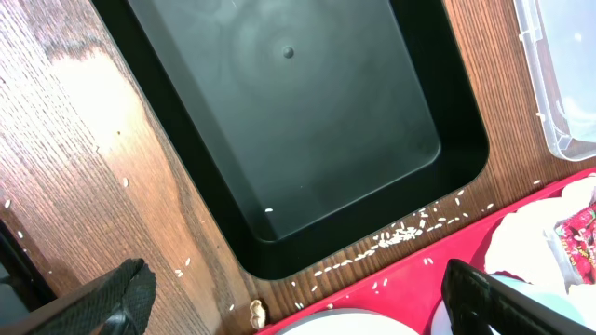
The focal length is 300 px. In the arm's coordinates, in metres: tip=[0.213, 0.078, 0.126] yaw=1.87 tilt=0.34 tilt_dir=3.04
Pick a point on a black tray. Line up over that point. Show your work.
Black tray: pixel (298, 121)
Going straight down, the gripper lands at: (271, 187)
Error right in the image ≈ 0.019 m
Error up in the image ≈ 0.049 m
Image right, in the arm's axes = (cos(yaw), sin(yaw)) = (cos(1.87), sin(1.87)) = (-0.295, 0.956)
Image up, in the arm's axes = (-sin(yaw), cos(yaw)) = (-0.956, -0.295)
Move = error right × image right + error up × image up = 0.019 × (-0.295, 0.956) + 0.049 × (-0.956, -0.295) = (-0.052, 0.004) m
Goal = tip + move = (0.213, 0.078) + (-0.052, 0.004) = (0.161, 0.082) m
Distance to move = √((-0.052)² + 0.004²) = 0.052 m
Lined up already (within 0.02 m)? 0.052 ≥ 0.02, so no
